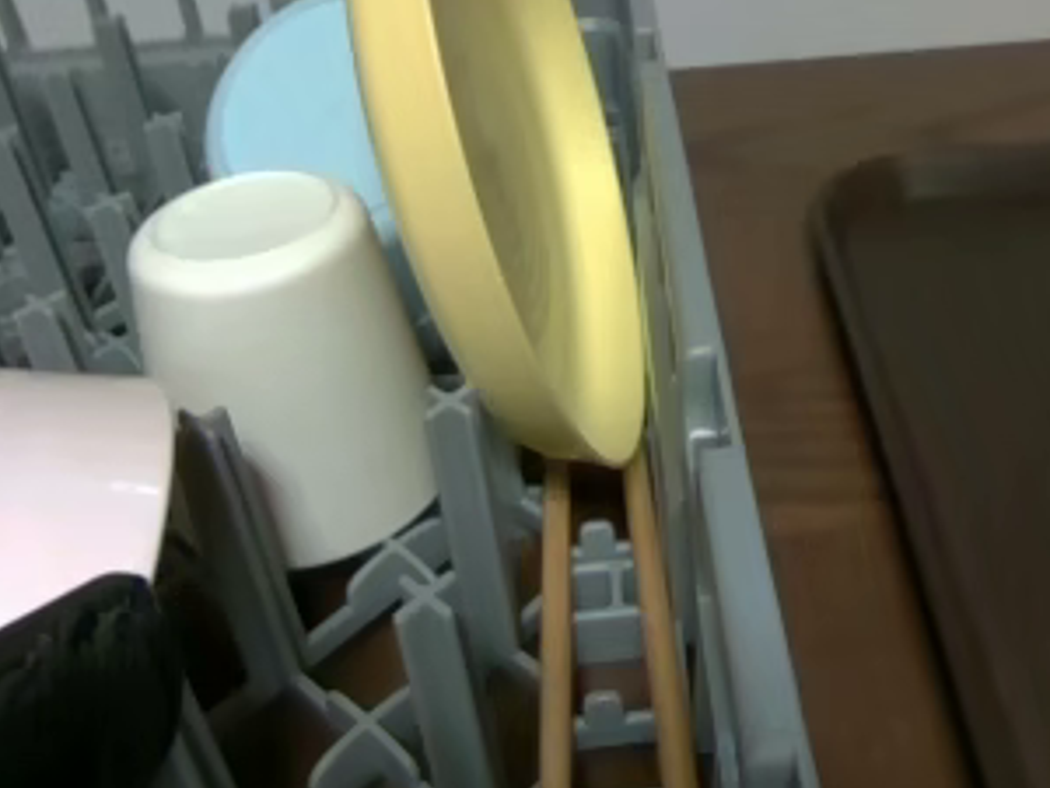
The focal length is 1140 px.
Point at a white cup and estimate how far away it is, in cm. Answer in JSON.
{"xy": [274, 323], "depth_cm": 26.4}
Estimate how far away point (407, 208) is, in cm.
22.6
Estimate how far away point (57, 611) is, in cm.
8.5
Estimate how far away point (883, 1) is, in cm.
60.4
